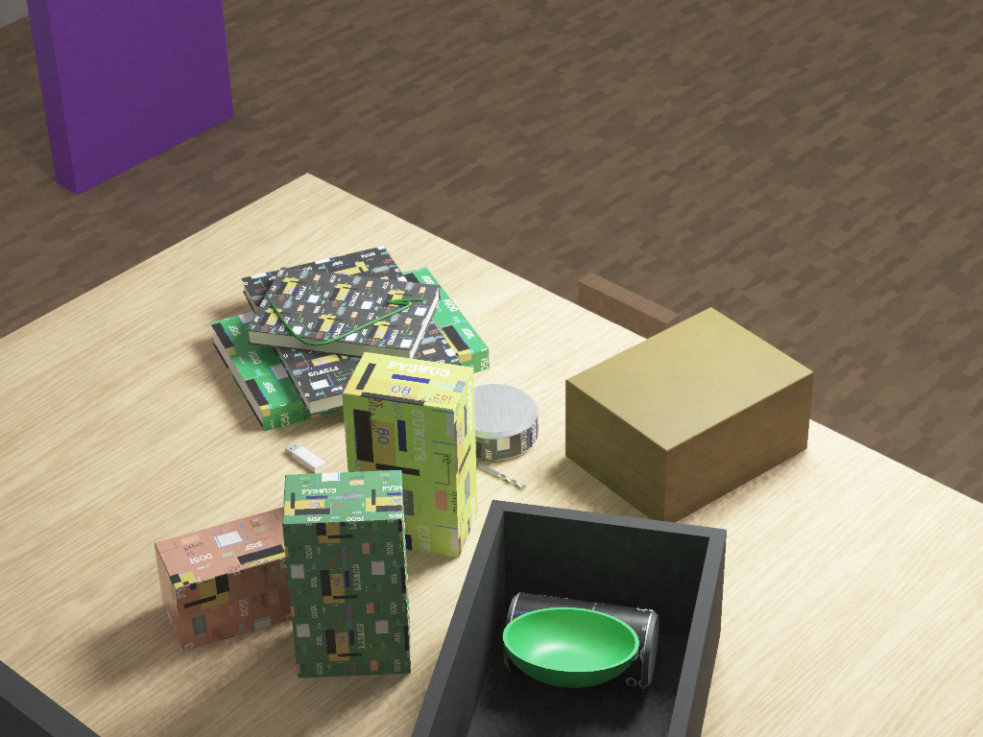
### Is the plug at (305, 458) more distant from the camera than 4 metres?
no

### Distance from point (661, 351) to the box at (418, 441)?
I get 0.3 metres.

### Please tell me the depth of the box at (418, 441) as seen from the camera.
1.9 metres from the camera.

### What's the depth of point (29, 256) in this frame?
Point (29, 256) sits about 3.9 metres away.

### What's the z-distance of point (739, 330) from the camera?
Maybe 2.0 metres.

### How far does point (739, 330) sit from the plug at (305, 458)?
Estimated: 0.4 metres.

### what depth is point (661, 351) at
The camera is 2.0 metres from point (661, 351).

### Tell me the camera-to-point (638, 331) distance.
I'd estimate 3.3 metres.

